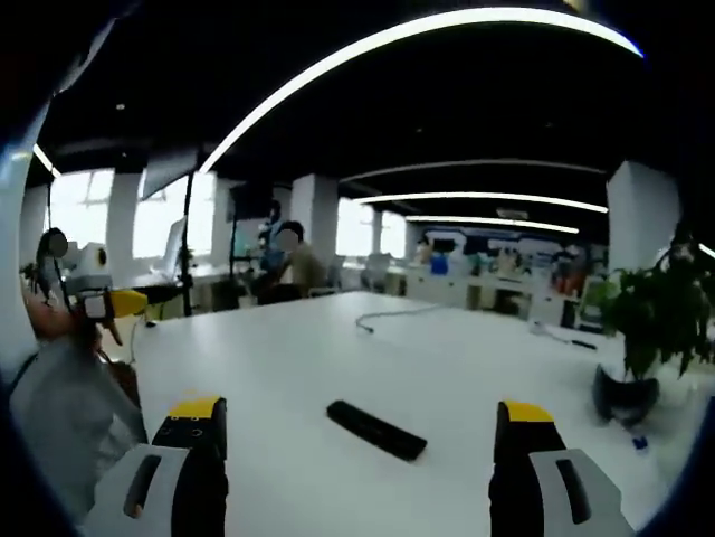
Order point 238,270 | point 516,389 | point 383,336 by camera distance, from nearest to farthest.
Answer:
1. point 516,389
2. point 383,336
3. point 238,270

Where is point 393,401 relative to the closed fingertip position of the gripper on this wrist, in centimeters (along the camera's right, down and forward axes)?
(4.6, 12.9, 22.7)

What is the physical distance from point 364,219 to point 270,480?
5245mm

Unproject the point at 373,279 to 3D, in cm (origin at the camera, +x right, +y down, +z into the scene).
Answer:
(19.4, -12.3, 306.3)

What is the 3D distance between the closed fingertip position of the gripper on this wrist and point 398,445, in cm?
17.6

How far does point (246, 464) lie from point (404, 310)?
866mm

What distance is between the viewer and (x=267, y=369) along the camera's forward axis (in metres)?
0.423

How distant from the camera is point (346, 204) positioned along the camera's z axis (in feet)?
15.546

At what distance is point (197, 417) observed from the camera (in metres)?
0.069

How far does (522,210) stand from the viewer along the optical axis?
412.4 cm

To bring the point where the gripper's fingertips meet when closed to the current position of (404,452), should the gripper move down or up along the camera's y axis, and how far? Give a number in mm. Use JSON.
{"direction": "down", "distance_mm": 139}

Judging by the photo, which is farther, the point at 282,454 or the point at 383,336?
the point at 383,336

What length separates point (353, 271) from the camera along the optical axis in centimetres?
314.9

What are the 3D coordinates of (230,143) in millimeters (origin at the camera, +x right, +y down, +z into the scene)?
(-1652, -1871, 2305)

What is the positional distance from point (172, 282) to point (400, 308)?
36.48 inches

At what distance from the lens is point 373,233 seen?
527.2 cm

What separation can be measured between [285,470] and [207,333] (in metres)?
0.498

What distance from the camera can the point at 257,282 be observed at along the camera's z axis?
7.298ft

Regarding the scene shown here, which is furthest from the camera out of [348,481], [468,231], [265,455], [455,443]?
[468,231]

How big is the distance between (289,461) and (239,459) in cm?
6.1

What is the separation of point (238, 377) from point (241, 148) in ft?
12.058

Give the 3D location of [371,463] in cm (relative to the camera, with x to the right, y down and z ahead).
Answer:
(1.5, 20.3, 22.0)

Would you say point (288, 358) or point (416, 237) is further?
point (416, 237)

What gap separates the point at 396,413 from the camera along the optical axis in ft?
1.051

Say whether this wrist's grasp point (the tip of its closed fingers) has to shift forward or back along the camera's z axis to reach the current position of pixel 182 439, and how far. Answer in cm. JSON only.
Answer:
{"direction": "back", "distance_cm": 7.3}

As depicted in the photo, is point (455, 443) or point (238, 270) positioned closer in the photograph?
point (455, 443)

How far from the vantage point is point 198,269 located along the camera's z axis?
2318 mm
